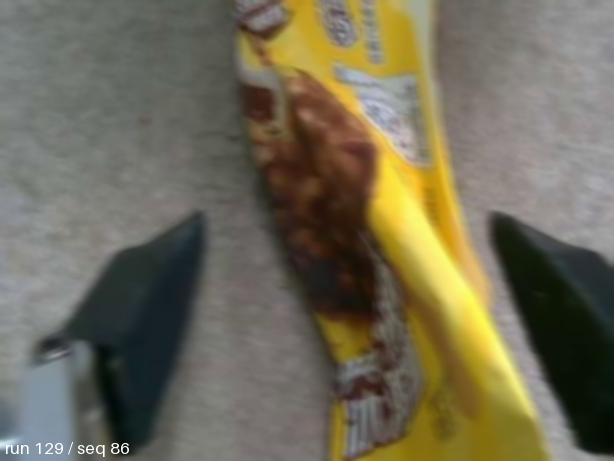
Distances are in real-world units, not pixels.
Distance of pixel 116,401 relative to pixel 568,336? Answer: I'd say 10.1 centimetres.
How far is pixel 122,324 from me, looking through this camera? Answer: Roughly 8.4 centimetres from the viewpoint.
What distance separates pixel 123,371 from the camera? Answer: 8.0 centimetres, roughly.
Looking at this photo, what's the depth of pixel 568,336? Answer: 9.4 centimetres.
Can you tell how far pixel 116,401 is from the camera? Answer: Somewhere near 8.2 centimetres.
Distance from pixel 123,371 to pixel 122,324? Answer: I'd say 0.8 centimetres.
